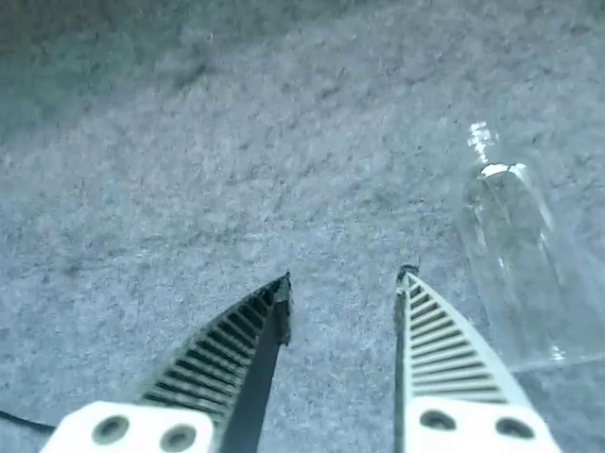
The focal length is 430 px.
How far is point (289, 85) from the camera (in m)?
0.257
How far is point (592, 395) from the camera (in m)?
0.176
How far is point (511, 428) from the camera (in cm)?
7.4
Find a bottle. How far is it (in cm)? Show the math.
Pixel: (539, 294)
Edge pixels: (494, 133), (559, 365)
Size in the image = √((559 - 494)² + (365 - 133)²) = 241 px
True size ≈ 11.5 cm
Distance from the camera = focal length × true size / size in the image = 430 × 11.5 / 241 = 20.5 cm
